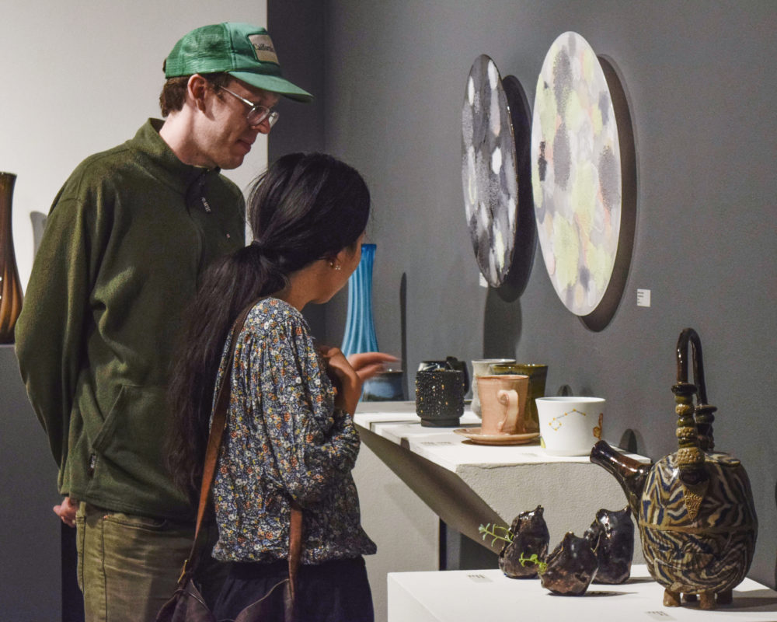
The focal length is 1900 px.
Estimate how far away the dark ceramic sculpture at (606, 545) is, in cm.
278.3
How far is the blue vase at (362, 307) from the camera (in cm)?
451.6
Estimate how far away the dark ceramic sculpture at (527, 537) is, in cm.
283.0
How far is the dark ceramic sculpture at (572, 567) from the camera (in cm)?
273.8
